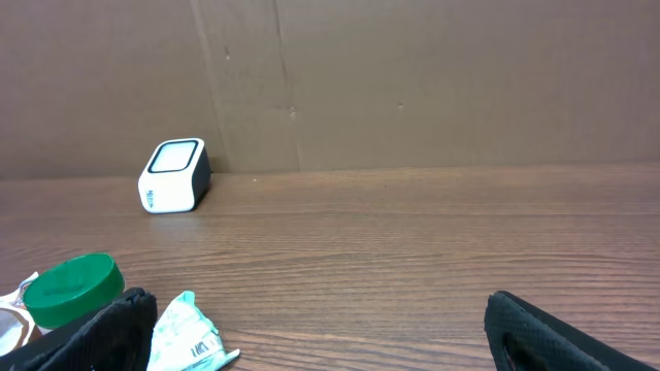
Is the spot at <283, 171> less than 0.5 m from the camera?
No
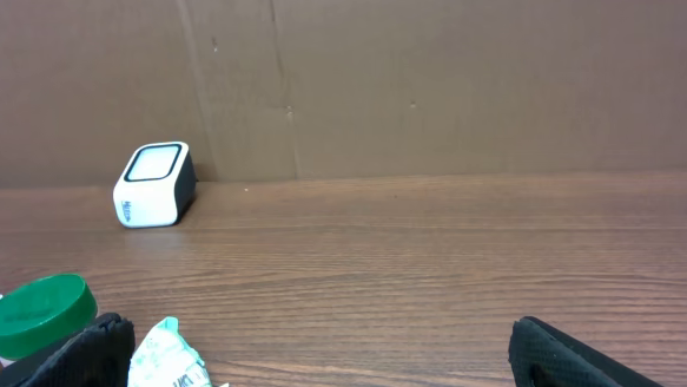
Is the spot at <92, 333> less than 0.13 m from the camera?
Yes
